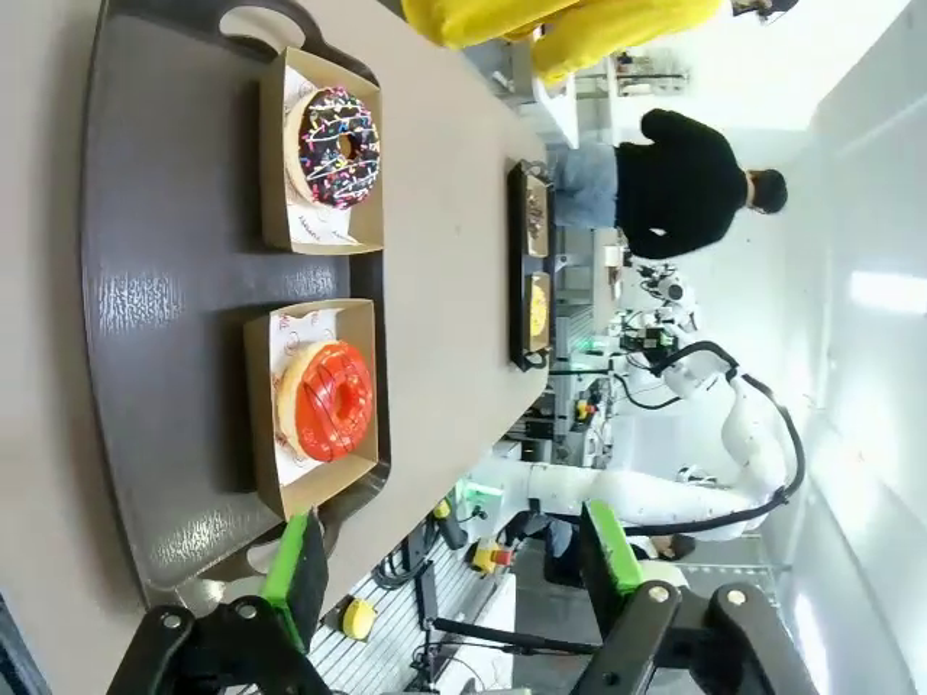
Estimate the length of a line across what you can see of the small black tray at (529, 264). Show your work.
Physical size ≈ 38.7 cm
Edges: (530, 162), (532, 368)
Apparent size = sqrt((532 - 530)^2 + (368 - 162)^2) = 206 px
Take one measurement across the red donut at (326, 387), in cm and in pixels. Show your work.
Physical size ≈ 8.8 cm
Edges: (325, 342), (325, 461)
Apparent size = 461 - 342 = 119 px
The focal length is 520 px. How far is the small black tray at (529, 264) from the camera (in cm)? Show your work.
Depth = focal length * physical size / apparent size = 520 * 38.7 / 206 = 97.7 cm
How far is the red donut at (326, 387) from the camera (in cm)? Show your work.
Depth = focal length * physical size / apparent size = 520 * 8.8 / 119 = 38.5 cm
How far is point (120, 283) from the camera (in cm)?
24.2
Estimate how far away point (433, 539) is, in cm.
101.2
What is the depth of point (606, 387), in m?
3.214
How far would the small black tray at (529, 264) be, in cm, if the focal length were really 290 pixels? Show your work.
Depth = focal length * physical size / apparent size = 290 * 38.7 / 206 = 54.5 cm
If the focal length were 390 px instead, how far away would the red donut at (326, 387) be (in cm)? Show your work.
Depth = focal length * physical size / apparent size = 390 * 8.8 / 119 = 28.8 cm
